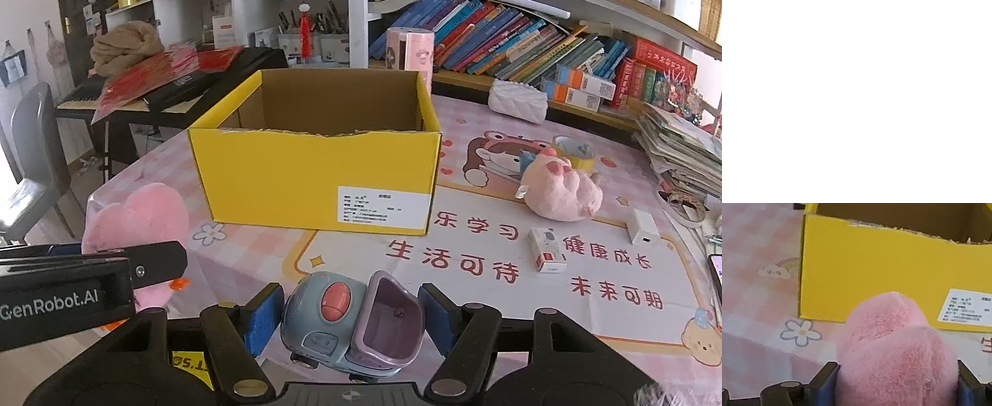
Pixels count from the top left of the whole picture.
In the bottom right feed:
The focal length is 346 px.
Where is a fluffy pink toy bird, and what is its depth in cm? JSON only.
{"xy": [894, 369], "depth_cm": 11.7}
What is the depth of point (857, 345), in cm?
13.3
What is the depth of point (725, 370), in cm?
33.6
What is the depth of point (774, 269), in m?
0.399
